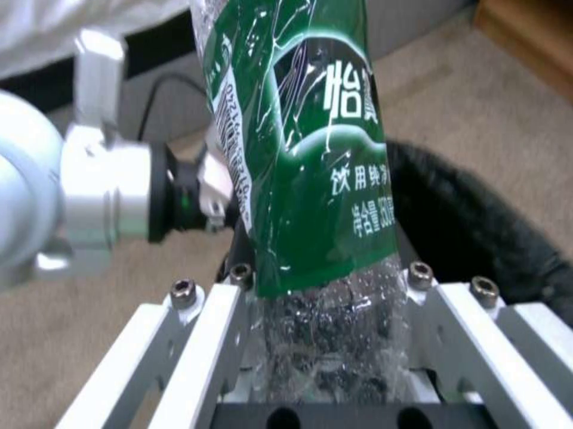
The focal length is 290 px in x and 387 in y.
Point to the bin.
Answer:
(477, 226)

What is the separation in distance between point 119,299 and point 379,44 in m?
0.912

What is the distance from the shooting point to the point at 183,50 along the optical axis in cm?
67.8

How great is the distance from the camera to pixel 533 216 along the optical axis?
0.704m

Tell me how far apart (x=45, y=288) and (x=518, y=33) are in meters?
1.429

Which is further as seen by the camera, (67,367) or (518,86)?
(518,86)

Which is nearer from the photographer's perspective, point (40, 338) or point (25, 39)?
point (25, 39)

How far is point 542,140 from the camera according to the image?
31.97 inches

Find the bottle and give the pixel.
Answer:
[311,149]

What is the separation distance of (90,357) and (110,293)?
0.341ft

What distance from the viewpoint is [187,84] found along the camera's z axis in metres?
0.727

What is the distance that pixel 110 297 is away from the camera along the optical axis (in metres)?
0.642

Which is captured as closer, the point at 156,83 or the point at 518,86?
the point at 156,83

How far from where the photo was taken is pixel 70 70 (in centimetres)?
58.5

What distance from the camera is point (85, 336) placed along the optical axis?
0.609 m

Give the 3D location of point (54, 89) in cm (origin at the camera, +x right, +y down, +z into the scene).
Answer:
(-48.0, -19.7, 59.5)

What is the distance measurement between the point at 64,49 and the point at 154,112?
22.0cm

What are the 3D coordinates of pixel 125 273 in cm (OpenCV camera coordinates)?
(-37.2, 9.7, 66.6)

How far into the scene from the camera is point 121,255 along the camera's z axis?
26.92 inches
